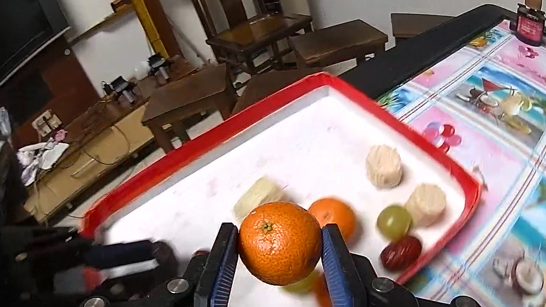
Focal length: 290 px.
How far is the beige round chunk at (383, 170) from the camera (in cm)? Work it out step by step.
Real size ≈ 3.4 cm
Edge pixels: (382, 145), (385, 188)
Apparent size = √((385 − 382)² + (188 − 145)²) = 43 px
Depth = focal length × real size / apparent size = 290 × 3.4 / 43 = 22.9 cm
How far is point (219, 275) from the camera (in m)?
0.083
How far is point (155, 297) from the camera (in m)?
0.069
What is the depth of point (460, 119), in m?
0.258
